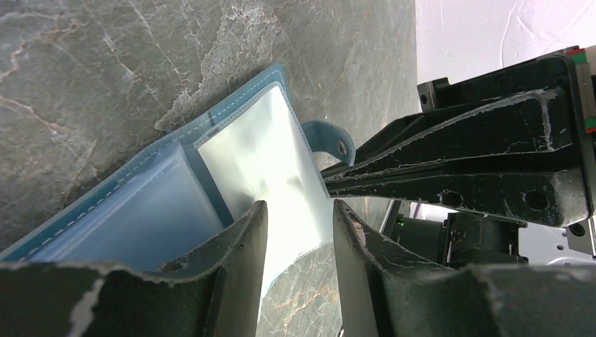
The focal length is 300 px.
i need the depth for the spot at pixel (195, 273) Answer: 6.8 centimetres
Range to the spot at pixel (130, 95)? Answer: 9.7 centimetres
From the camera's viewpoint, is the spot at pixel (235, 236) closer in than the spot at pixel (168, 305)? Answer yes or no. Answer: no
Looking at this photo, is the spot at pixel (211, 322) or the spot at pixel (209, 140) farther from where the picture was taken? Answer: the spot at pixel (209, 140)
